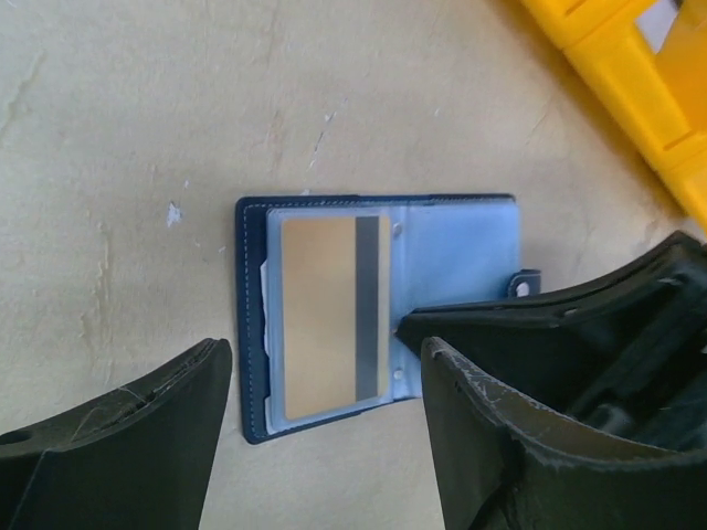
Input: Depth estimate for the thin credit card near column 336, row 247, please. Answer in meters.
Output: Around 0.204 meters.
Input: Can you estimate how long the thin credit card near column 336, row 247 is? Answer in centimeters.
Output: close to 8.6 centimeters
